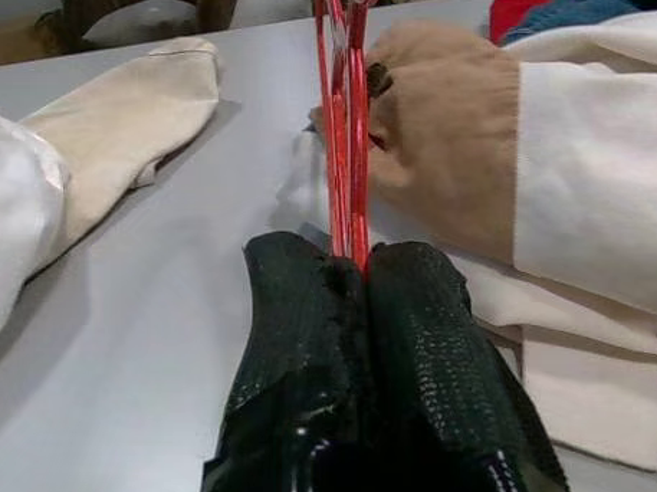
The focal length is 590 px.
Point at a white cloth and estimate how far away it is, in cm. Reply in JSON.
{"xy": [641, 307], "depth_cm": 16.6}
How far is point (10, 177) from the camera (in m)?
0.246
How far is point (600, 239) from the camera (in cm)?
16.6
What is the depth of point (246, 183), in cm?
33.1
